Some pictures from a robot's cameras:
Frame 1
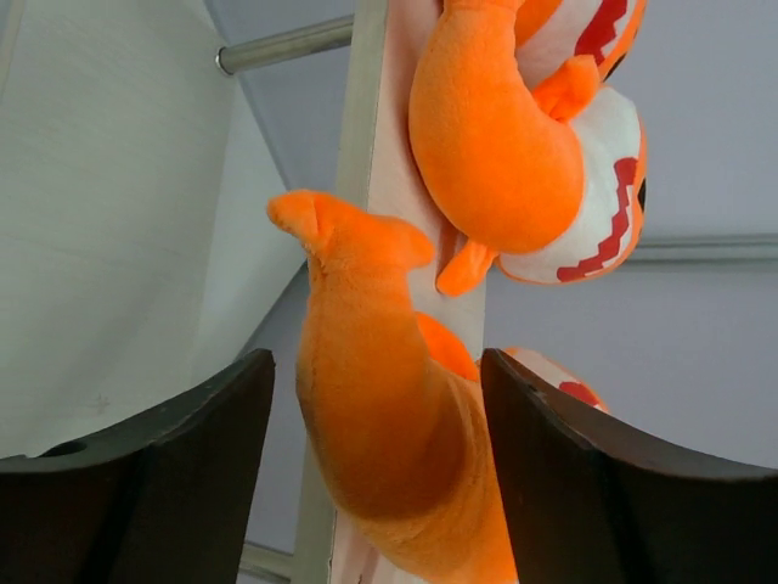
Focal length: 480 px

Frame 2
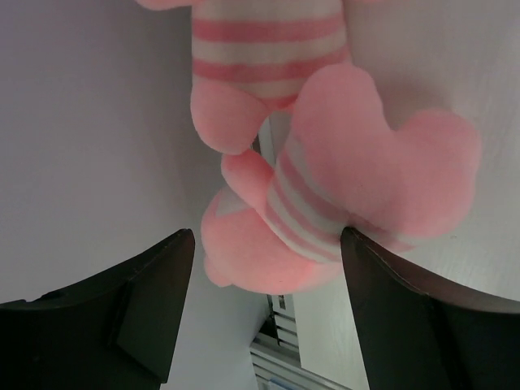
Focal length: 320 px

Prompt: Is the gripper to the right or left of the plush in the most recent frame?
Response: Left

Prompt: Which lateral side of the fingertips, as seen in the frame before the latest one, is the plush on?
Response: Right

